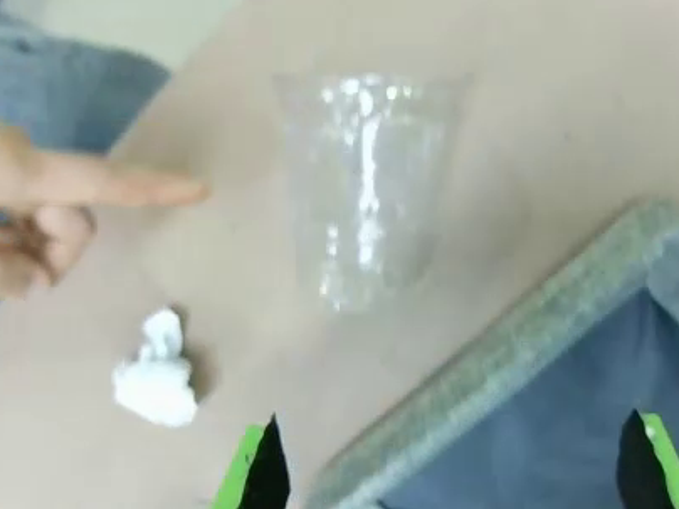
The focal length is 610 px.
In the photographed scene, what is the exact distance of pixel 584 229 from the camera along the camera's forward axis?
0.302m

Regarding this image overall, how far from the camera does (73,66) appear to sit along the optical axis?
0.524m

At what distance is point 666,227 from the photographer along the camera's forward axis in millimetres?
219

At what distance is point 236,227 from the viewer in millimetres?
355

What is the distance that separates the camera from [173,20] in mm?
1363

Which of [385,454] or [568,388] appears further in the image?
[568,388]

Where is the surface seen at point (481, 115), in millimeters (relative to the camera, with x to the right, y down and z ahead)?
(72, -73, 309)

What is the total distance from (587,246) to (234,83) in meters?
0.215

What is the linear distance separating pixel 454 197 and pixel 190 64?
17.4cm

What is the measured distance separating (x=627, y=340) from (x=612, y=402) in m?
0.036

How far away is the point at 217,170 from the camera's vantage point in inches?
13.92

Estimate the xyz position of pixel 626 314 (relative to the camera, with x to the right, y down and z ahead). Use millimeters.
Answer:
(147, 31, 294)

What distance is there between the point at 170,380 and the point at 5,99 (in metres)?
0.282

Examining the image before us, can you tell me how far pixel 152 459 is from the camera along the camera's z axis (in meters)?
0.397

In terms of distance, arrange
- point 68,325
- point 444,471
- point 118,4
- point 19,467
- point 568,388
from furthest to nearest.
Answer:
point 118,4 → point 19,467 → point 68,325 → point 444,471 → point 568,388

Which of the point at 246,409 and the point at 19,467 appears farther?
the point at 19,467

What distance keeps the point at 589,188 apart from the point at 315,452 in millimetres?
219

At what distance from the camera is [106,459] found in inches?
16.12

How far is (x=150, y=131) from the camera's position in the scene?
0.363 metres

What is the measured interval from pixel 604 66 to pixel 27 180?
10.97 inches

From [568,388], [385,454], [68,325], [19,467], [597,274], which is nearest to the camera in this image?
[597,274]

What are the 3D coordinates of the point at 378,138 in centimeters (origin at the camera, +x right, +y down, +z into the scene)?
(2.0, -6.0, 31.5)

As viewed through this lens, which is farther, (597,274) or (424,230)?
(424,230)
